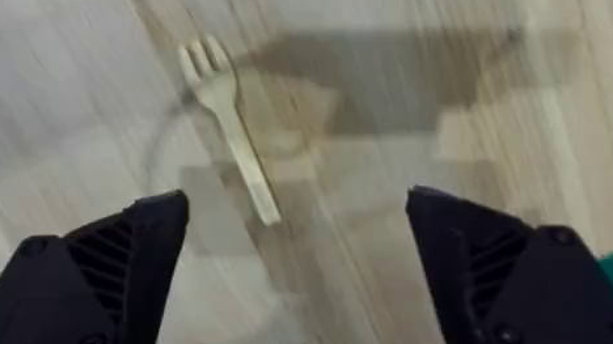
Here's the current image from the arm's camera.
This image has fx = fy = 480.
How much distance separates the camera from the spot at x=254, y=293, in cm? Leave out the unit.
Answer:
30.6
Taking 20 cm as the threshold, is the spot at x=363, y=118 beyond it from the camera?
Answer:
yes
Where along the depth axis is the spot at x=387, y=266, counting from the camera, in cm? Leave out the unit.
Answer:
30.3
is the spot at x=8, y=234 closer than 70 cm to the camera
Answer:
yes
